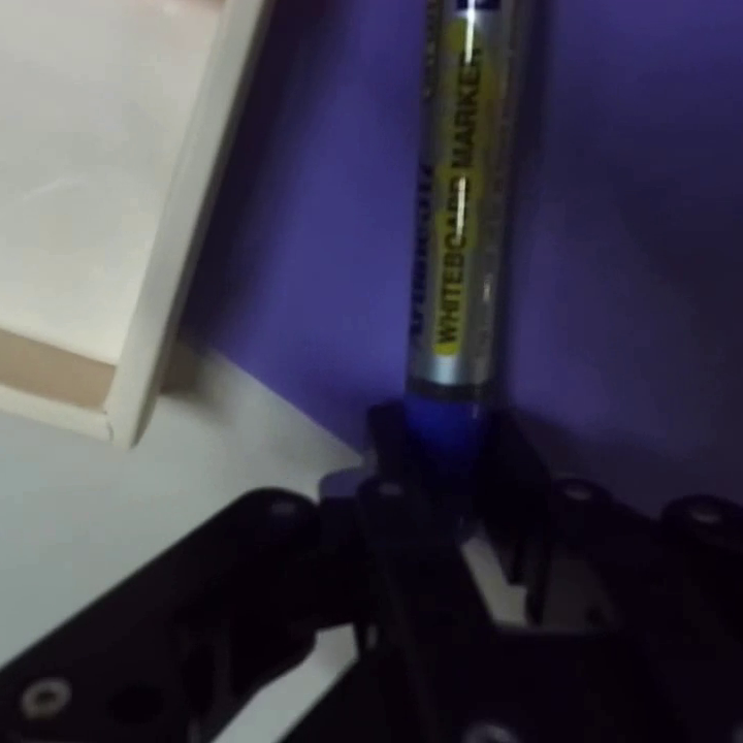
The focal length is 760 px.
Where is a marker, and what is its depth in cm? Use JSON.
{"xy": [471, 173], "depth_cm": 13.8}
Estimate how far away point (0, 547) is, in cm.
19.6
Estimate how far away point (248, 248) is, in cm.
16.2
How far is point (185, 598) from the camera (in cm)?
9.8
